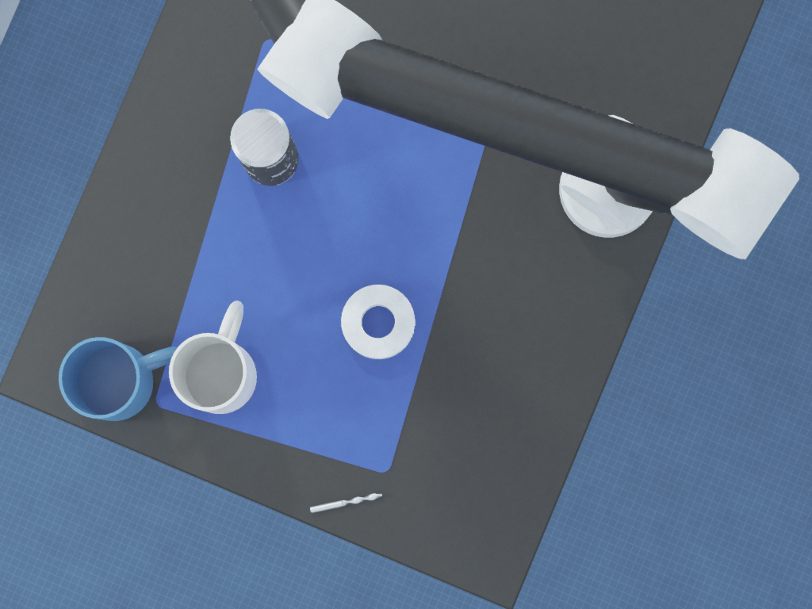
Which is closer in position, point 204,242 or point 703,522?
point 204,242

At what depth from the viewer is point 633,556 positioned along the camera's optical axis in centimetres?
270.9

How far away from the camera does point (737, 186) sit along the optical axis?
1659mm

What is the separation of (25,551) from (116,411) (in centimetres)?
84.0

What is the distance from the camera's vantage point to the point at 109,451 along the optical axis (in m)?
2.731

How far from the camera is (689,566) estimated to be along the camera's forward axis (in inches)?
106.56

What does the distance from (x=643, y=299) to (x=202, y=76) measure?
0.868 meters

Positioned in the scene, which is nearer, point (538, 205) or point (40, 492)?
point (538, 205)

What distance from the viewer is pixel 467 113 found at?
1.697 metres

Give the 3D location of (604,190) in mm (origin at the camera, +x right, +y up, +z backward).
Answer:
(176, 101, -1892)

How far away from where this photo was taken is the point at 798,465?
2714 millimetres

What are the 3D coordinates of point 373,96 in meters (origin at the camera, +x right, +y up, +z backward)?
(-0.026, 0.167, -1.714)

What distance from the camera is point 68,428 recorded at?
2.734 meters

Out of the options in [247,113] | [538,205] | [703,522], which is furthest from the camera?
[703,522]

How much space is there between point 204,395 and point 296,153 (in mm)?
245

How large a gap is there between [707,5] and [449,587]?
950mm

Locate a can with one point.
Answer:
[264, 147]

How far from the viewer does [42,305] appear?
204.3cm
